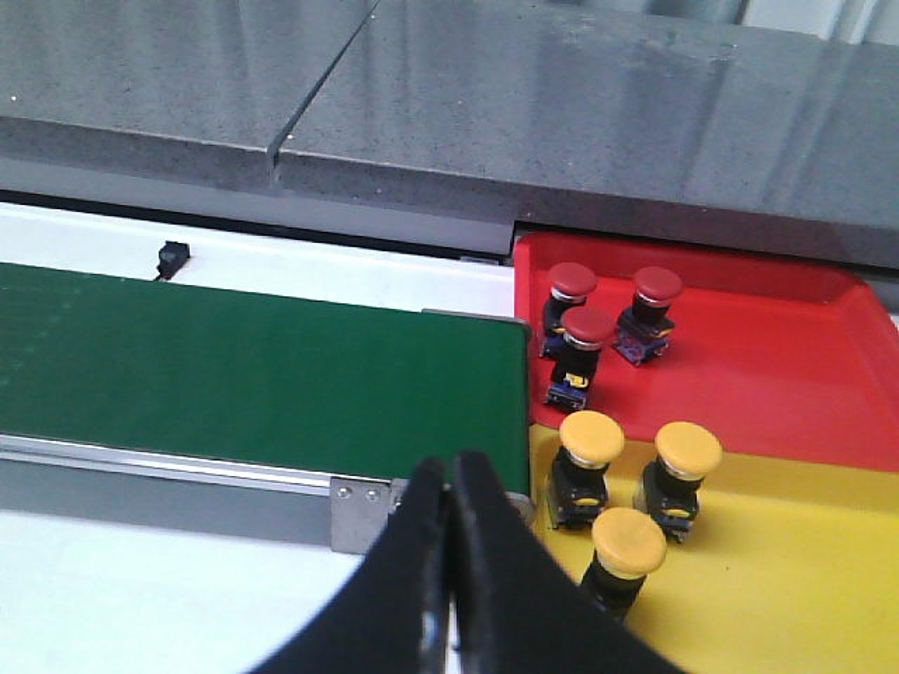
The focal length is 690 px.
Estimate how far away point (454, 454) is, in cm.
39.8
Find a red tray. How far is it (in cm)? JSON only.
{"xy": [781, 358], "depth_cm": 59.2}
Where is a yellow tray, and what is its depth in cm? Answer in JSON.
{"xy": [781, 583], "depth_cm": 42.6}
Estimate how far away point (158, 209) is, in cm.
67.8
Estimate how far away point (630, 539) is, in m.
0.35
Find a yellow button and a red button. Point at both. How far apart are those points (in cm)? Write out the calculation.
Yellow button: pixel (628, 541), depth ≈ 35.4 cm
Red button: pixel (572, 280), depth ≈ 52.8 cm
Gap across the image ≈ 14.3 cm
Depth gap = 52.8 - 35.4 = 17.4 cm
Total distance = √(gap across the image² + depth gap²) = √(14.3² + 17.4²) = 22.5 cm
